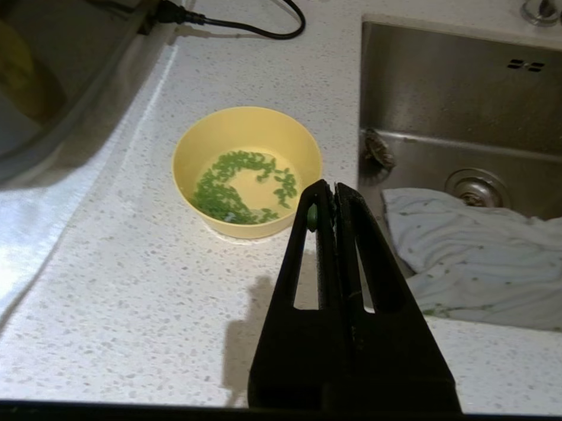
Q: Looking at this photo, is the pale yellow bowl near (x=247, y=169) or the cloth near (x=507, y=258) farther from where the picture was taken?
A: Farther: the cloth
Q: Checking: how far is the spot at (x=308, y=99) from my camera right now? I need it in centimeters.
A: Depth: 38.1 cm.
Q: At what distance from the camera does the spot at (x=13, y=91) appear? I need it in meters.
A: About 0.220 m.
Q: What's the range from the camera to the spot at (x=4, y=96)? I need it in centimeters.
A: Looks like 21.7 cm.
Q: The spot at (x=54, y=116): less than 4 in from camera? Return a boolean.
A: false
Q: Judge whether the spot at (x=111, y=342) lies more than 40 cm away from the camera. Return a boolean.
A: false
